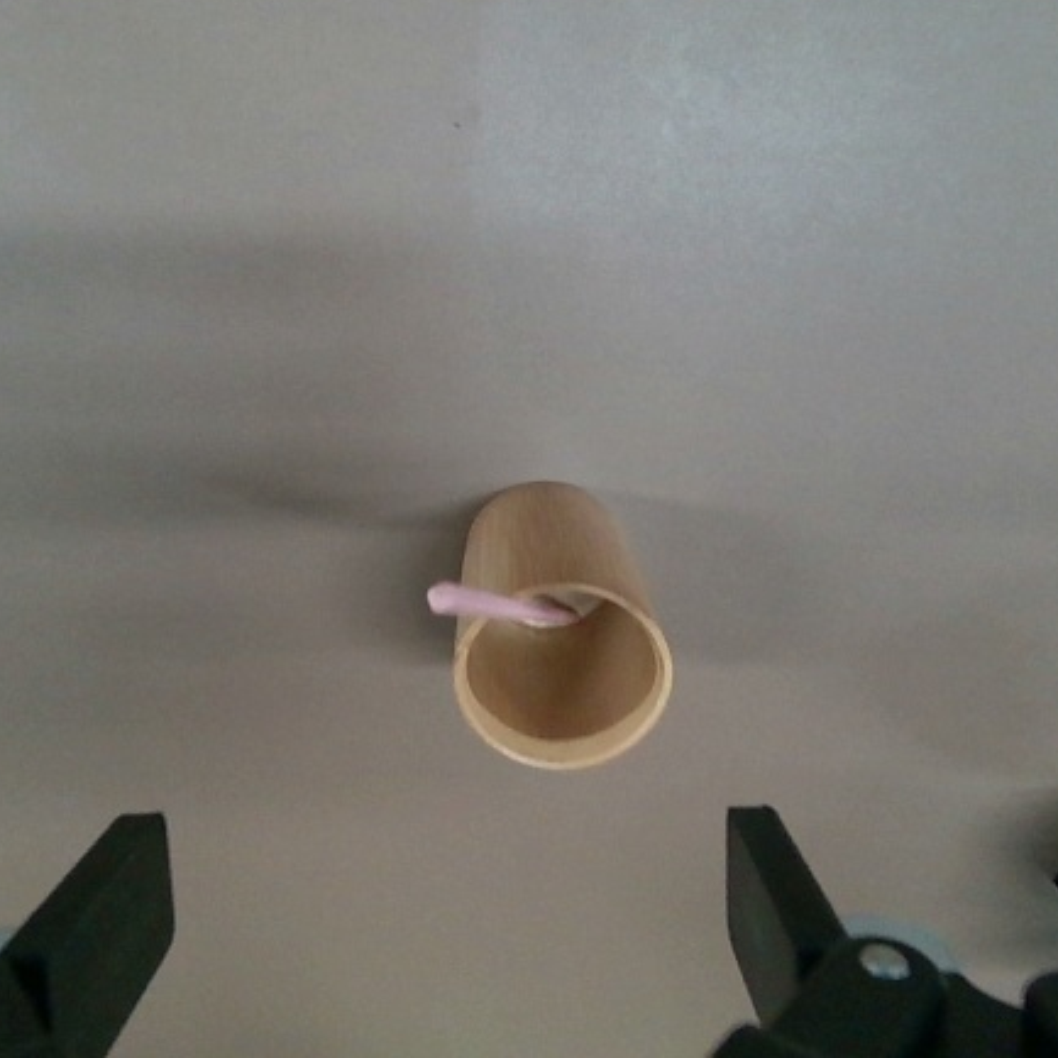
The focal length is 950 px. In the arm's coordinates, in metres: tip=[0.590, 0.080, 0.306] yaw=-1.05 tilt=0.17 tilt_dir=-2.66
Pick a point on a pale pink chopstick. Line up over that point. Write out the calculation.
Pale pink chopstick: pixel (455, 599)
Going straight down, the gripper lands at: (488, 423)
Offset right in the image ≈ -0.006 m
Offset up in the image ≈ -0.006 m
Image right, in the arm's axes = (cos(yaw), sin(yaw)) = (cos(-1.05), sin(-1.05)) = (0.498, -0.867)
Image up, in the arm's axes = (-sin(yaw), cos(yaw)) = (0.867, 0.498)
Move = offset right × image right + offset up × image up = -0.006 × (0.498, -0.867) + (-0.006) × (0.867, 0.498) = (-0.008, 0.002) m
Goal = tip + move = (0.590, 0.080) + (-0.008, 0.002) = (0.582, 0.082) m
Distance to move = √((-0.008)² + 0.002²) = 0.008 m
Already lined up (within 0.02 m)? 0.008 < 0.02, so yes
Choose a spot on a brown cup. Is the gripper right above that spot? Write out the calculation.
Brown cup: pixel (560, 697)
Going straight down, the gripper lands at: (488, 423)
Offset right in the image ≈ 0.031 m
Offset up in the image ≈ -0.103 m
Image right, in the arm's axes = (cos(yaw), sin(yaw)) = (cos(-1.05), sin(-1.05)) = (0.498, -0.867)
Image up, in the arm's axes = (-sin(yaw), cos(yaw)) = (0.867, 0.498)
Move = offset right × image right + offset up × image up = 0.031 × (0.498, -0.867) + (-0.103) × (0.867, 0.498) = (-0.074, -0.078) m
Goal = tip + move = (0.590, 0.080) + (-0.074, -0.078) = (0.516, 0.002) m
Distance to move = √((-0.074)² + (-0.078)²) = 0.108 m
Lined up (within 0.02 m)? 0.108 ≥ 0.02, so no
